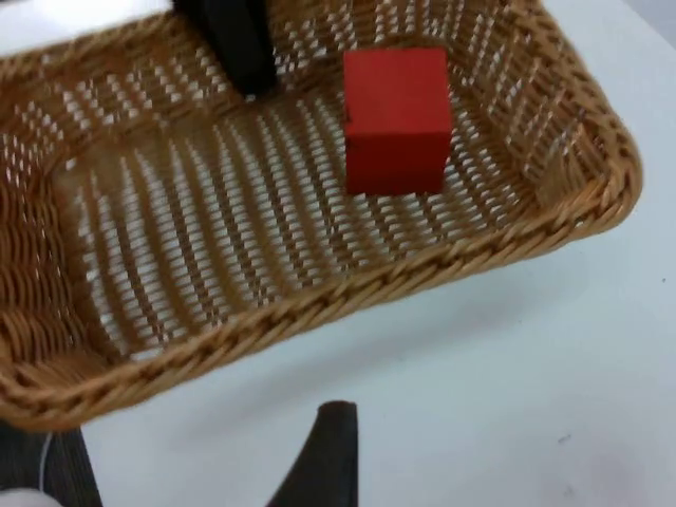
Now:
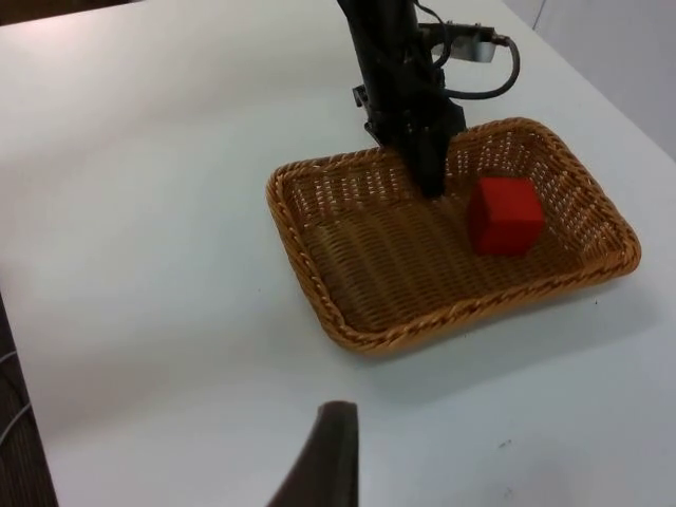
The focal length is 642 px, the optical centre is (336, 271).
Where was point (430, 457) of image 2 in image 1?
[484, 465]
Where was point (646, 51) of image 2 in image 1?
out of view
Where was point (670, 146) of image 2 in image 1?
out of view
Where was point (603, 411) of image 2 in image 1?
[670, 410]
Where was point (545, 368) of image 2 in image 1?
[606, 365]
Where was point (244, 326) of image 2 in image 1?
hidden
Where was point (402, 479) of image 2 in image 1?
[456, 488]
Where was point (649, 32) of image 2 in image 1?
out of view
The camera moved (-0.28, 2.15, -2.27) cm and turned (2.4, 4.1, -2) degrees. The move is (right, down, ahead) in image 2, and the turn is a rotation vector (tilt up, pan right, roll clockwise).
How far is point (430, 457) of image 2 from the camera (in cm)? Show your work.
In image 1: (484, 465)
Lens distortion: small
With the camera's turn undone = (484, 465) rotated by (-2.4, -4.1, 2) degrees = (431, 496)
Disparity in y = 496 − 457 = 39 px
Pixels from centre = 496 − 271 = 225 px
Depth = (focal length × move down − pixels from centre × move ahead) / disparity = (642 × 2.15 − 225 × (-2.27)) / 39 = (1380.3 − (-510.75)) / 39 = 1891.05 / 39 = 48.5 cm
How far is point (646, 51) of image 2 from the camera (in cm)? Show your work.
In image 1: out of view, so can't triangulate
Depth by eye ≈ 71.3 cm
